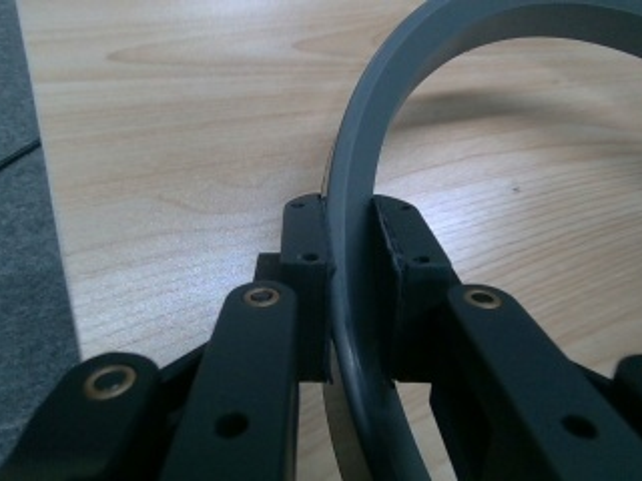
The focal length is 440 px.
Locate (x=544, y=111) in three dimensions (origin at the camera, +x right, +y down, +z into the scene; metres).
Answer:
(0.113, -0.065, 0.220)

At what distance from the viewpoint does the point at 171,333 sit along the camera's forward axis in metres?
0.138

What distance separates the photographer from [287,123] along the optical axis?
17.7 cm

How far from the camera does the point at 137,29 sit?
174 millimetres

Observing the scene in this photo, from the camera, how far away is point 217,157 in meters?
0.164

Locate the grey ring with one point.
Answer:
[366,181]

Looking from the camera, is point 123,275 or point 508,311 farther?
point 123,275

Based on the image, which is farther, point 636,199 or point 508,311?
point 636,199

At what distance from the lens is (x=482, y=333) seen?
0.218 feet

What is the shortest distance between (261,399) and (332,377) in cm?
3.6

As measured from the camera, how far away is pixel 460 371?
72 mm

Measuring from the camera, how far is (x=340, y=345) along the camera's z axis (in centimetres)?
8.8

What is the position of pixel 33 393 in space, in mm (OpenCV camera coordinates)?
(-428, 228, 640)

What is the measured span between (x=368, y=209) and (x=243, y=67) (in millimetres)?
109

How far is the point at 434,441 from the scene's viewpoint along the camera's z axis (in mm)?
142

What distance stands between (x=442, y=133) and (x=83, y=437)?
0.182 m

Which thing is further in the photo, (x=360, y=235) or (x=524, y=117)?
(x=524, y=117)

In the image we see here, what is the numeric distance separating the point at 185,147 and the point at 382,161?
3.09 inches
